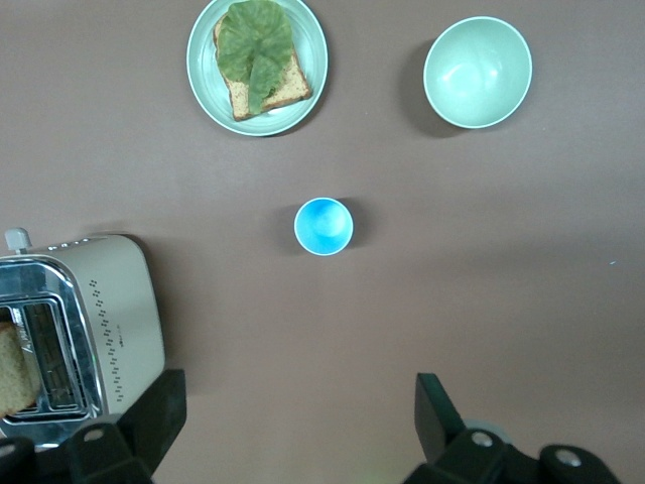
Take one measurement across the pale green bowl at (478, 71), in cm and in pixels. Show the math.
True size: about 13.7 cm
Edges: (423, 72), (531, 72)
Apparent size = 531 - 423 = 108 px
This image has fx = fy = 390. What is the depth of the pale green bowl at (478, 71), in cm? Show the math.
Distance = focal length * true size / apparent size = 390 * 13.7 / 108 = 49.5 cm
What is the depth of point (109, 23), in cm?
56.5
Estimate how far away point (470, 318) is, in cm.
60.7
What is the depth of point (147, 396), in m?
0.126
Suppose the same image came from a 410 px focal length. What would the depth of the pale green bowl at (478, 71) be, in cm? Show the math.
Distance = focal length * true size / apparent size = 410 * 13.7 / 108 = 52.0 cm
